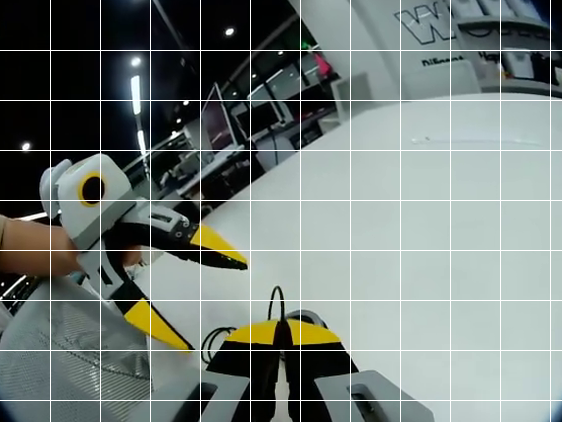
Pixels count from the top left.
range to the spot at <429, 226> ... 17.8 cm
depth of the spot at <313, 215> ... 30.7 cm
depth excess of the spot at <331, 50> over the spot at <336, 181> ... 133.6 cm
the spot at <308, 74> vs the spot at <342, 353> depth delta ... 275.4 cm
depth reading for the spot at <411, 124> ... 45.3 cm
